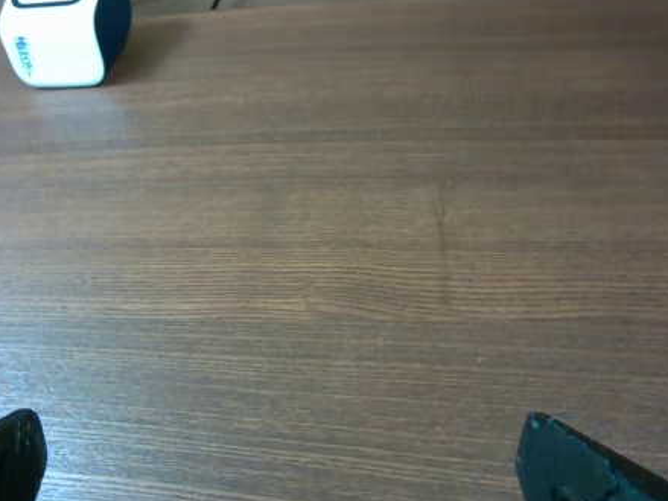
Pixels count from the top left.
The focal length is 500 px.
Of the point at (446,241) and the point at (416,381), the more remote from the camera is the point at (446,241).
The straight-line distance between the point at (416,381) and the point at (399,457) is 1.4in.
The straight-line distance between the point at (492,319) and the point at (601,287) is 2.4in.
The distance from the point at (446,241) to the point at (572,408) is 4.2in.
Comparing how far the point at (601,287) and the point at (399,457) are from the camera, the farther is the point at (601,287).
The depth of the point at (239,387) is 9.2in.
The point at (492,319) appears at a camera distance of 10.1in.
